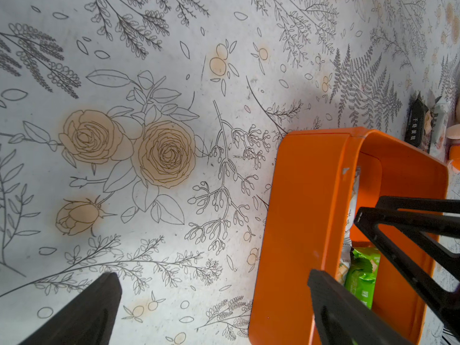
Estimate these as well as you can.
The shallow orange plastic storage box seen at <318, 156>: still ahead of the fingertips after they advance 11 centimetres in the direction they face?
No

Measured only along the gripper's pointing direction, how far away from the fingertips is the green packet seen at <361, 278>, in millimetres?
63 millimetres

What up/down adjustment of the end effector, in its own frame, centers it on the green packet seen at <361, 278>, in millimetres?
89 millimetres down

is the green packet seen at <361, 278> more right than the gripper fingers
Yes

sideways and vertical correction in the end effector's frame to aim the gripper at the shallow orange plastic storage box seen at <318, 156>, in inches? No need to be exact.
3 inches to the right; 1 inch up

